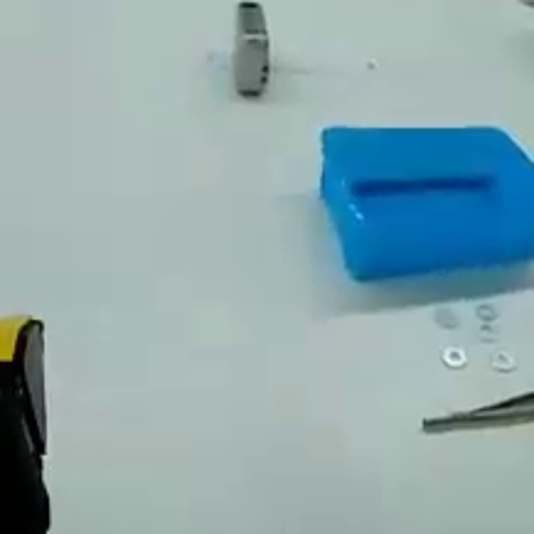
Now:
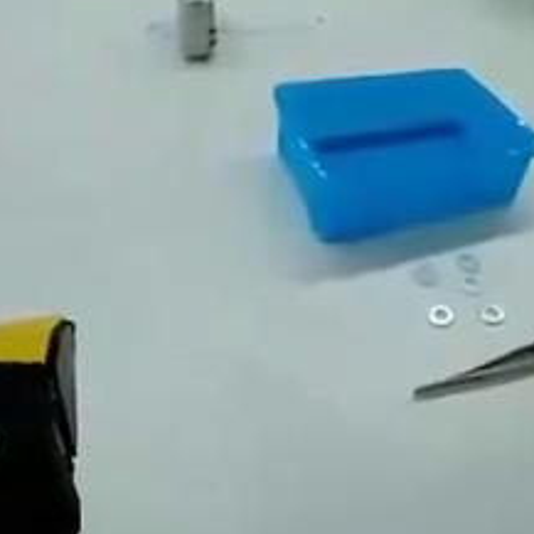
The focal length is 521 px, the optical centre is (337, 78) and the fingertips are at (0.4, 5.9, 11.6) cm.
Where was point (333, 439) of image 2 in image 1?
[343, 462]
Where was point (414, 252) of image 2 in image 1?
[438, 297]
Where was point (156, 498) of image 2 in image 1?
[167, 506]
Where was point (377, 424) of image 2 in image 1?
[387, 455]
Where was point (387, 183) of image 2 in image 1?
[418, 230]
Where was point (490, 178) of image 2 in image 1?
[516, 233]
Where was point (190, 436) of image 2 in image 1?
[206, 449]
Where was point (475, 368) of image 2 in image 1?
[483, 408]
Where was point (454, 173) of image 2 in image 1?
[482, 226]
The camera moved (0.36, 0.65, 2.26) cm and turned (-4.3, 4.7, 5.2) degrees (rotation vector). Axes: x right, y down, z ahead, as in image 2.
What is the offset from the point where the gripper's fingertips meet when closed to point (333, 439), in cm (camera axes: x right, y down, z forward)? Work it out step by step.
Same point in image 1: (343, 462)
Lens distortion: too large to triangulate
Depth ≈ 20.2 cm
Right of the camera ≈ -0.2 cm
Down from the camera ≈ 17.0 cm
Offset = (right, down, depth) - fingertips = (-0.2, 17.0, 20.2) - (0.4, 5.9, 11.6) = (-0.6, 11.1, 8.6) cm
If I closed now, would that point be between the fingertips? no
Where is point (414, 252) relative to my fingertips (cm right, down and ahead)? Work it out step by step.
Same point in image 1: (438, 297)
Lens distortion: too large to triangulate
Depth ≈ 31.7 cm
Right of the camera ≈ 4.9 cm
Down from the camera ≈ 11.1 cm
Offset = (right, down, depth) - fingertips = (4.9, 11.1, 31.7) - (0.4, 5.9, 11.6) = (4.5, 5.2, 20.1) cm
If I closed now, would that point be between the fingertips? no
